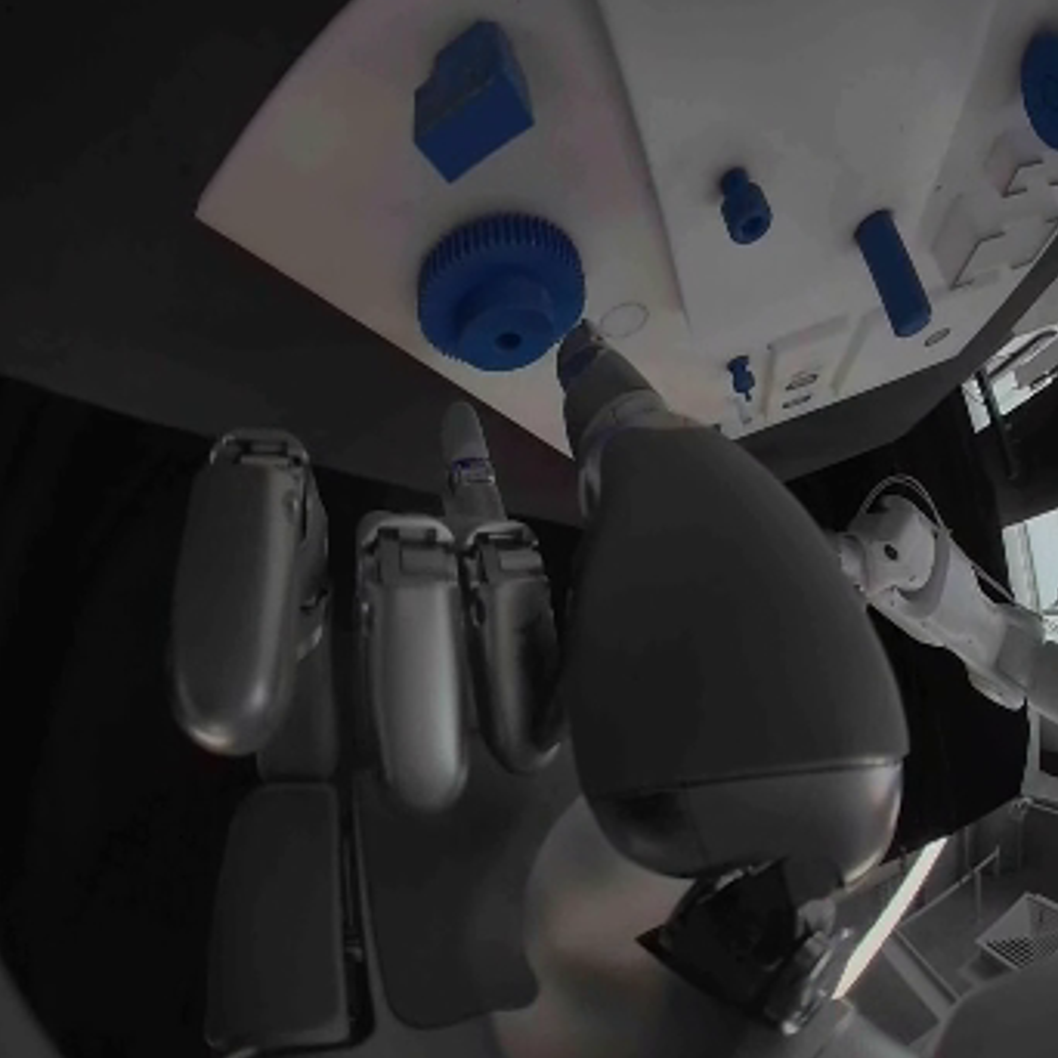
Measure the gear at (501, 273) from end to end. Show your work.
True size: about 4.8 cm
Edge pixels: (501, 215), (501, 372)
Size in the image = 372 - 215 = 157 px
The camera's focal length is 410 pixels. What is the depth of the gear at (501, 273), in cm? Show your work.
Depth = focal length * true size / size in the image = 410 * 4.8 / 157 = 12.5 cm
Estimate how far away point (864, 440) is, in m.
0.573
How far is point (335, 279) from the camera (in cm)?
12.5
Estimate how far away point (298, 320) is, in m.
0.140
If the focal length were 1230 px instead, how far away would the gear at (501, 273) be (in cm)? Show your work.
Depth = focal length * true size / size in the image = 1230 * 4.8 / 157 = 37.6 cm
